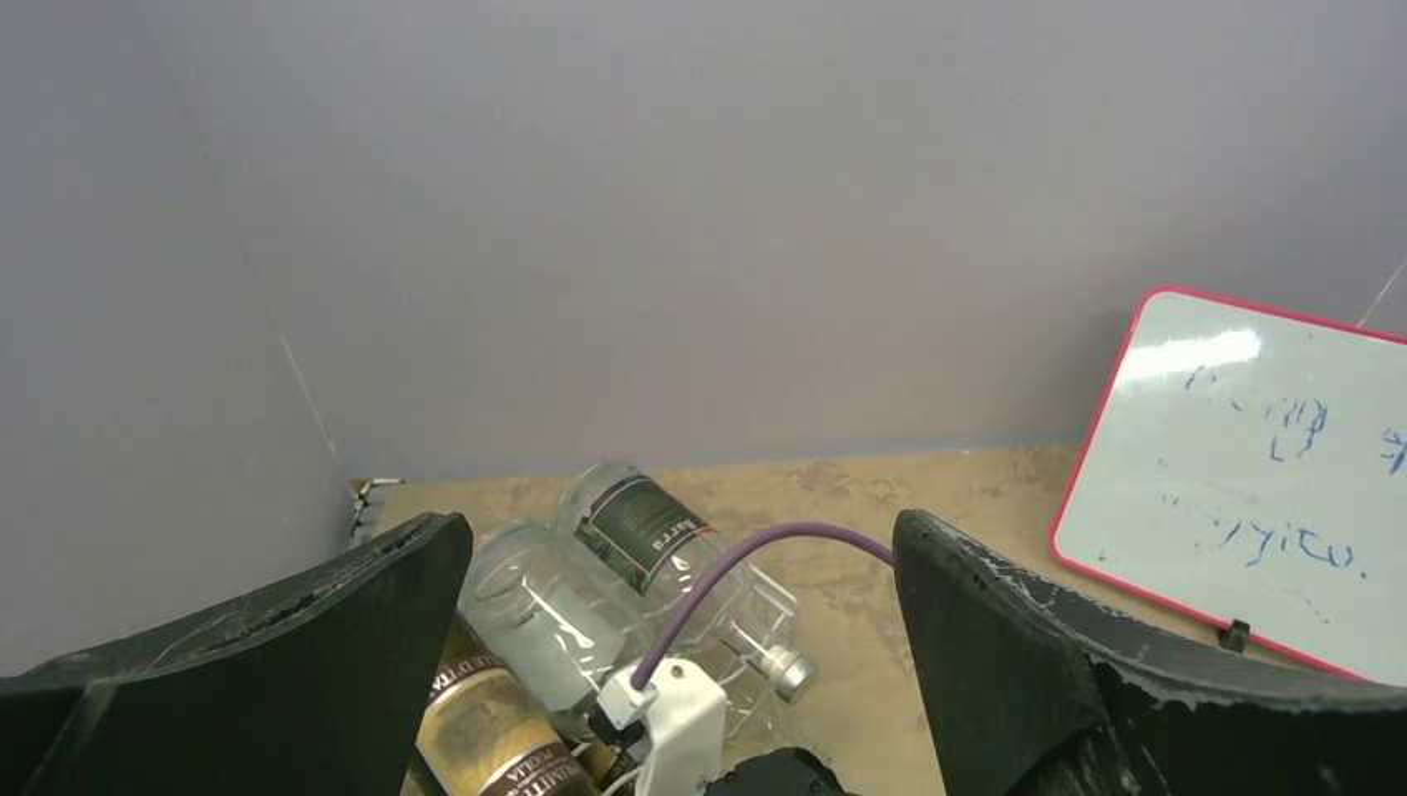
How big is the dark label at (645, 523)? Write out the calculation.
True span: about 7.0 cm
Endpoints: (608, 564), (670, 496)
Span in pixels = sqrt((670 - 608)^2 + (564 - 496)^2) = 92 px
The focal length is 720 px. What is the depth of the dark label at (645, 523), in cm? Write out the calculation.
Distance = focal length * true span / span in pixels = 720 * 7.0 / 92 = 54.8 cm
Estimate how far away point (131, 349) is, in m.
0.500
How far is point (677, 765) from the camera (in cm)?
32.5
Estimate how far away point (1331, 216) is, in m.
0.731
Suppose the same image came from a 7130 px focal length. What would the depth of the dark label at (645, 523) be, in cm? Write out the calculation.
Distance = focal length * true span / span in pixels = 7130 * 7.0 / 92 = 542.5 cm
